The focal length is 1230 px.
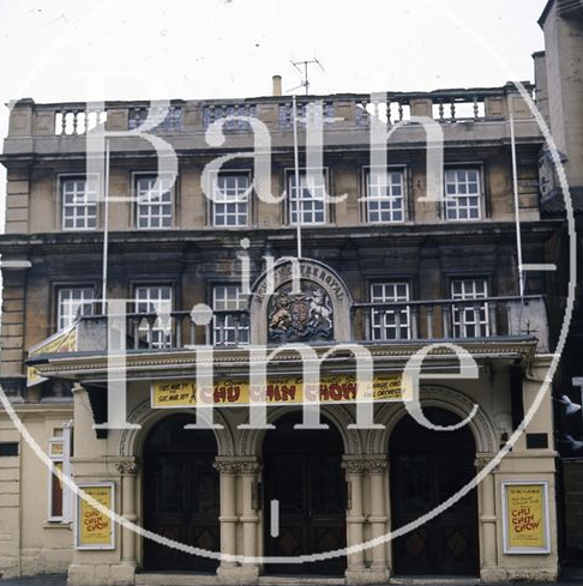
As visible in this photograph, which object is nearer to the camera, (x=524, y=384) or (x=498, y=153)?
(x=524, y=384)

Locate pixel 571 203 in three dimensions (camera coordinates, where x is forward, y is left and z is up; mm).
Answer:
(24829, -5632, 1810)

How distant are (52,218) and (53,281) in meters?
1.27

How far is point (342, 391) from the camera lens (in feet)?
66.9

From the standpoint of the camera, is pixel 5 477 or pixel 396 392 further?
pixel 5 477

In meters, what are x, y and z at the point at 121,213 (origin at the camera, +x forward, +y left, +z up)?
(24.87, 3.44, 1.61)

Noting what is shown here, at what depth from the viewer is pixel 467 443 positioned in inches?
828

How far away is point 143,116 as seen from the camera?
2494 cm

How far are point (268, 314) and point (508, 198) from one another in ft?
22.0

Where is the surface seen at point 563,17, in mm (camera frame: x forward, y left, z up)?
(26895, -5923, 6016)

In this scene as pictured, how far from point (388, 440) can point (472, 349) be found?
2.42 metres

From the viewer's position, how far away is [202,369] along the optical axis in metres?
20.3

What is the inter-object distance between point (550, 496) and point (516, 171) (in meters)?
7.20

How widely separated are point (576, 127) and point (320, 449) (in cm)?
972

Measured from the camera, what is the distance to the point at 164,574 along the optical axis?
69.3 ft

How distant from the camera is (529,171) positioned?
81.8 ft

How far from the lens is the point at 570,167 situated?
26.4m

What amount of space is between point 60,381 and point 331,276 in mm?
6858

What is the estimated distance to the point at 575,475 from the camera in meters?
23.6

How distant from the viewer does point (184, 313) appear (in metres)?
21.0
